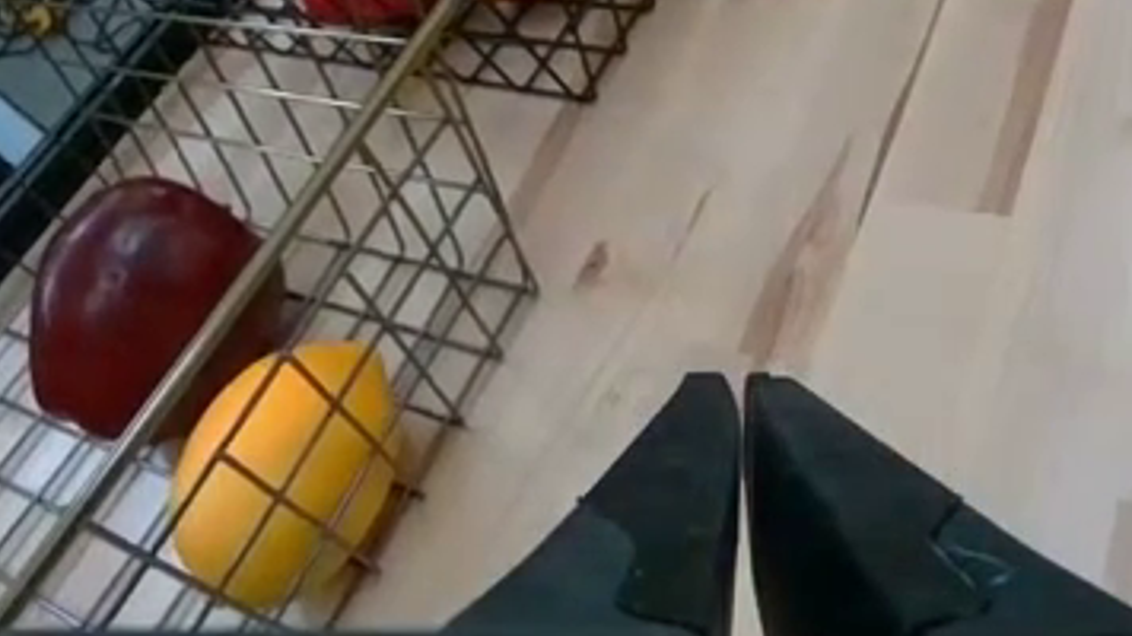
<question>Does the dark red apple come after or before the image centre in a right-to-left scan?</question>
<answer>After.</answer>
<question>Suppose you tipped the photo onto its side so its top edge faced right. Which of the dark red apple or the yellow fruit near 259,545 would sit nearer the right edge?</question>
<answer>The dark red apple.</answer>
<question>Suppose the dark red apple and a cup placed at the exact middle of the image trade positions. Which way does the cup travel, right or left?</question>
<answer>Left.</answer>
